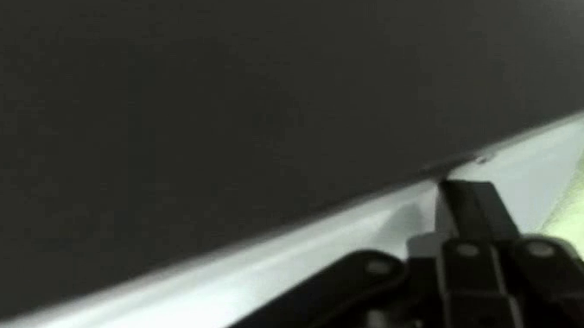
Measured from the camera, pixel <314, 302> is 10.9 cm away.
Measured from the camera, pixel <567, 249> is 12.5 cm away.
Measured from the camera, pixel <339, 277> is 11.6 cm away.
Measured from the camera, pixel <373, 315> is 11.4 cm away.
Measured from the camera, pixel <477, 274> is 11.6 cm away.
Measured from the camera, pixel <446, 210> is 15.0 cm away.
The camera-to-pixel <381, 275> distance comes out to 11.7 cm.
